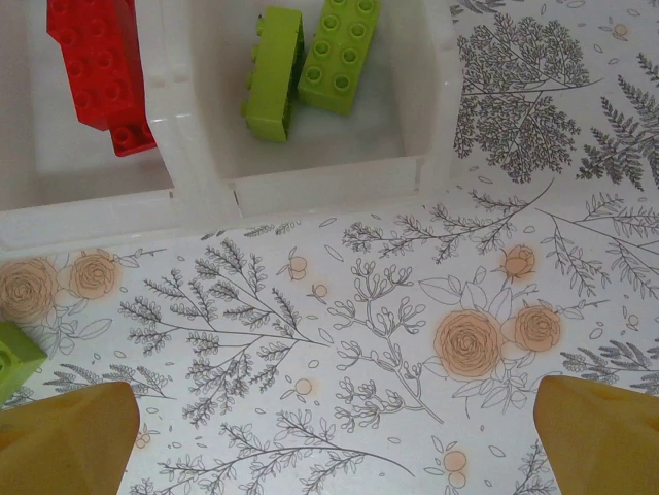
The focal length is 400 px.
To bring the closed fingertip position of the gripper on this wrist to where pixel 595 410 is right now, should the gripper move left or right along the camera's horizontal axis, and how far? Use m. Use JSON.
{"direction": "right", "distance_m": 0.048}

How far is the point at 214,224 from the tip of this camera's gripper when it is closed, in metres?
0.133

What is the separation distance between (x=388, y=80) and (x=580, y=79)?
120 mm

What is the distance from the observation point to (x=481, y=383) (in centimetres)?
22.8

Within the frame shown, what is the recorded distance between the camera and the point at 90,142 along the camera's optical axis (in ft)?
0.783

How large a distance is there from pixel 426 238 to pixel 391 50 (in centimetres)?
11.5

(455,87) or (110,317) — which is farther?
(110,317)

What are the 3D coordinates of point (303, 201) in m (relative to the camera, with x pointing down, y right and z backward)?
(-0.023, -0.015, -0.201)

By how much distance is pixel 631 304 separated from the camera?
0.232 meters

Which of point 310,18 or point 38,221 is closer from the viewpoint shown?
point 38,221

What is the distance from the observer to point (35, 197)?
23.1 centimetres

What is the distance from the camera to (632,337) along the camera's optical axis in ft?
0.755

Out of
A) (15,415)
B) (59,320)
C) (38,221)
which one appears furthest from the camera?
(59,320)

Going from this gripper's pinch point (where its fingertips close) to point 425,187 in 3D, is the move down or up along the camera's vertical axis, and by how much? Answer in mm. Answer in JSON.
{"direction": "up", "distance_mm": 66}

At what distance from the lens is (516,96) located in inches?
9.68

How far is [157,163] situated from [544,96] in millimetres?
239

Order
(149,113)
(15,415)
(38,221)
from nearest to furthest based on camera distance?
1. (15,415)
2. (149,113)
3. (38,221)

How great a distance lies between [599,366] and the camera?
0.229 m

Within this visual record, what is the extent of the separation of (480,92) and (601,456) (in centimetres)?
22.3

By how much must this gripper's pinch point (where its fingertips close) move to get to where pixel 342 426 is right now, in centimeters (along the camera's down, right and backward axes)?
(6.5, 0.4, -13.2)

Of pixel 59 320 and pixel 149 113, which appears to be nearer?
pixel 149 113

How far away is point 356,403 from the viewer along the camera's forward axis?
22.7 cm

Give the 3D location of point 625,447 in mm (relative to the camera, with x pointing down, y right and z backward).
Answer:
(34, 50, -67)

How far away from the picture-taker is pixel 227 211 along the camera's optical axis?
0.198 metres

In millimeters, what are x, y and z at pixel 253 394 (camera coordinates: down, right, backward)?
(83, -45, -227)

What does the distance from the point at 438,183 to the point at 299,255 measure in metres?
0.088

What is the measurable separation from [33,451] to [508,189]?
243mm
